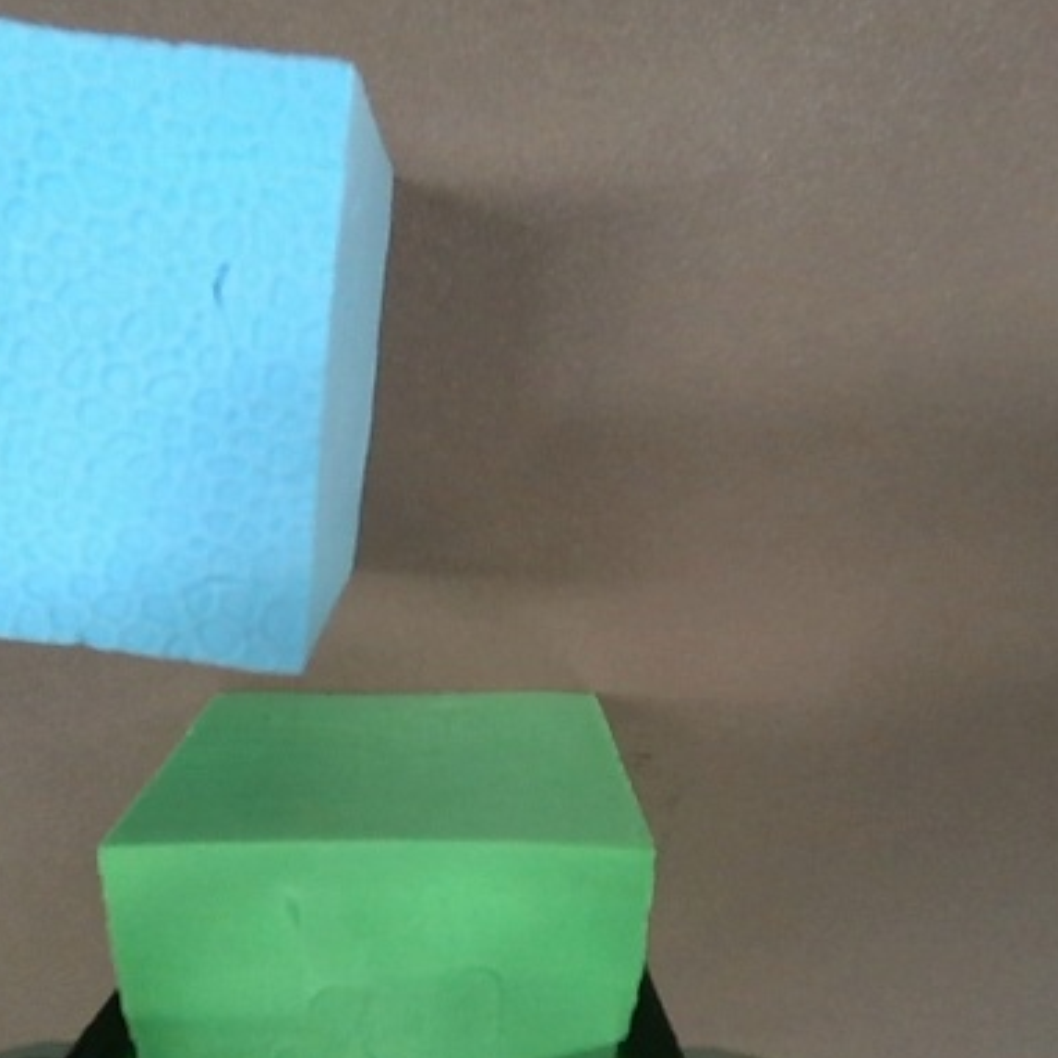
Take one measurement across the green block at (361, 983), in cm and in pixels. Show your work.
True size: about 6.0 cm
Endpoints: (120, 983), (638, 983)
Apparent size = 638 - 120 = 518 px
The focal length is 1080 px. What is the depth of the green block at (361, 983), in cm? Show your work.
Distance from the camera = focal length * true size / apparent size = 1080 * 6.0 / 518 = 12.5 cm
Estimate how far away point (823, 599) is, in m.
0.171
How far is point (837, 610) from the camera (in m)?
0.171
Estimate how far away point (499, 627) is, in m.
0.171
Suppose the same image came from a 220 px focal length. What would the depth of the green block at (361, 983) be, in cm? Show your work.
Distance from the camera = focal length * true size / apparent size = 220 * 6.0 / 518 = 2.5 cm
